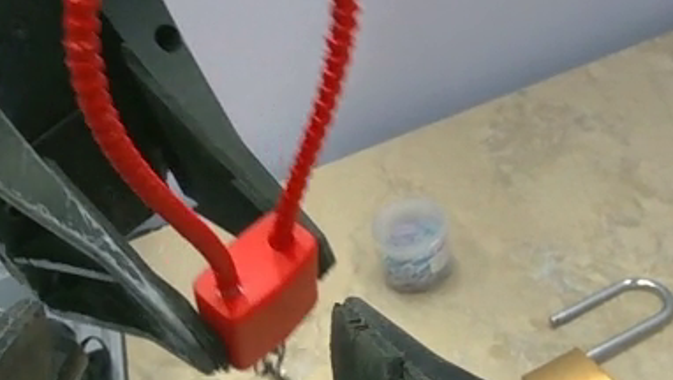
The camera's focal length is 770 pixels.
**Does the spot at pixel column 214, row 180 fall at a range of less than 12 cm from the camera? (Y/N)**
N

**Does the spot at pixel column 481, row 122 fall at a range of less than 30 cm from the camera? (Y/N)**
N

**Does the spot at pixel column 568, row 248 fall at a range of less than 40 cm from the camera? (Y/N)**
N

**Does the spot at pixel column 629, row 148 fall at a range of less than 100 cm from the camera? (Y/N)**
Y

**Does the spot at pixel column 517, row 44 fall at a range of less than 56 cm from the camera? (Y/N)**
N

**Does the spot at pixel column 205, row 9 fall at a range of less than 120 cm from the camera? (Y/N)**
Y

